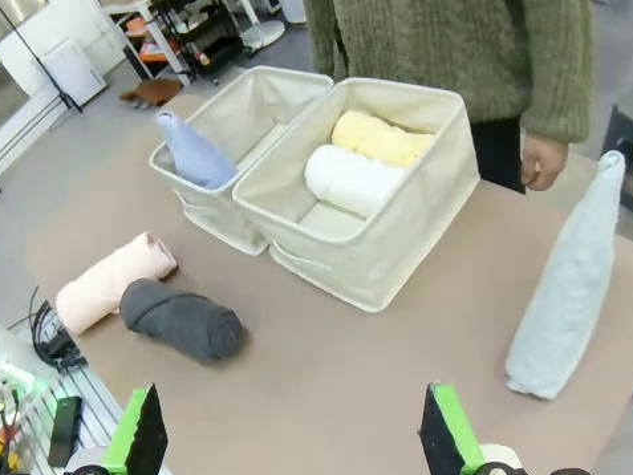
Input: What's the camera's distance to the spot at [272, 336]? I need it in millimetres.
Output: 640
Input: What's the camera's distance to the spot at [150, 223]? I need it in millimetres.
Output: 892
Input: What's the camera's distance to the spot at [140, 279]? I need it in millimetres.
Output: 695
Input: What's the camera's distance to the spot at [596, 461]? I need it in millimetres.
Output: 409
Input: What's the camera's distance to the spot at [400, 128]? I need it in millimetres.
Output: 727
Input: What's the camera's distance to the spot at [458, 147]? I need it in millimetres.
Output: 613
